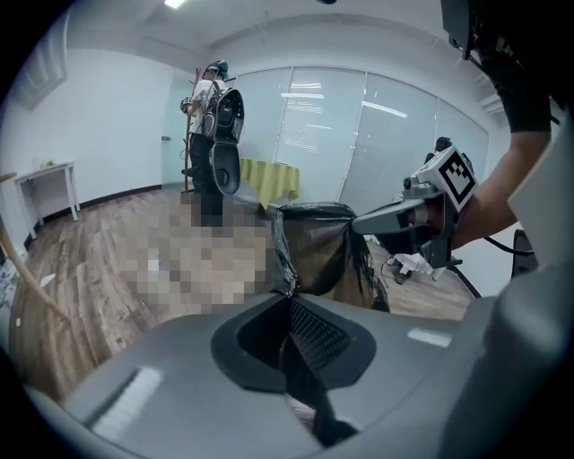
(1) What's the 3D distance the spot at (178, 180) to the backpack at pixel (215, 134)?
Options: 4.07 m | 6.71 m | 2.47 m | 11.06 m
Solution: 2.47 m
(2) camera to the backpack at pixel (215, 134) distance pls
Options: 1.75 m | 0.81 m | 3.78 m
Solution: 0.81 m
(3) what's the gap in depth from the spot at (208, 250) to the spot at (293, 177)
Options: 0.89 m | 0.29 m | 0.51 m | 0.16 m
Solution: 0.51 m
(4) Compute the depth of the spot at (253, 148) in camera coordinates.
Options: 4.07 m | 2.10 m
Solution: 2.10 m
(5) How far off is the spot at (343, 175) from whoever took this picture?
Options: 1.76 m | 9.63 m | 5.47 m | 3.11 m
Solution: 1.76 m
